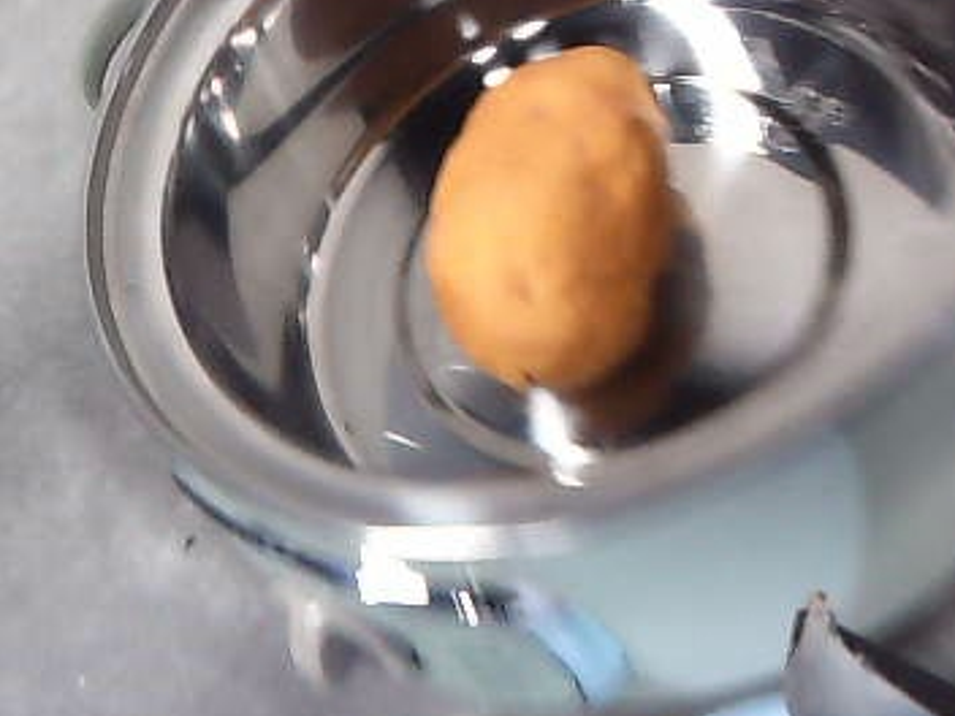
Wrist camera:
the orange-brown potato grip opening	2.5 in
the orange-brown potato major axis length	3.5 in
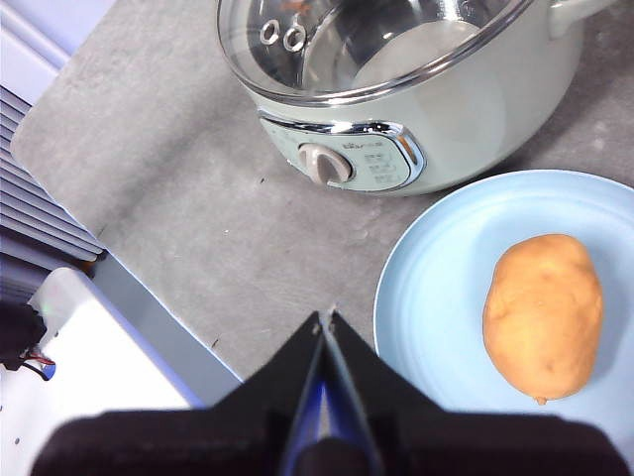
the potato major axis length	3.7 in
